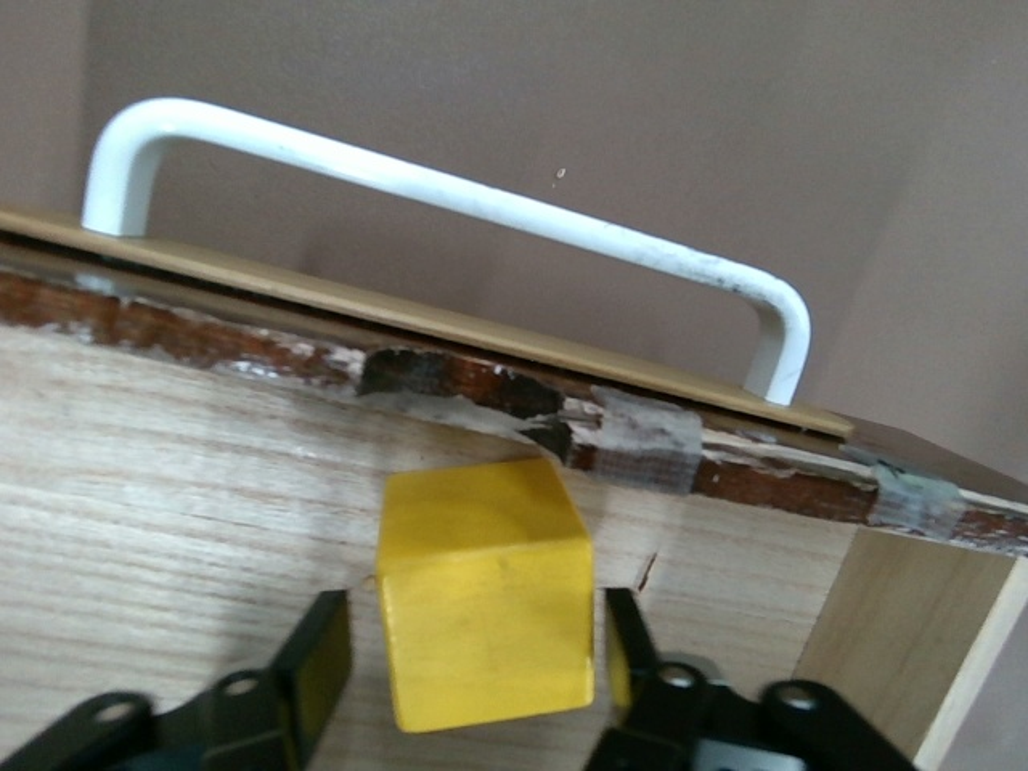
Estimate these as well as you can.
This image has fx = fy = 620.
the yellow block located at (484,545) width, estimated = 4.6 cm
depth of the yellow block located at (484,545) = 13.5 cm
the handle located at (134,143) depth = 12.1 cm
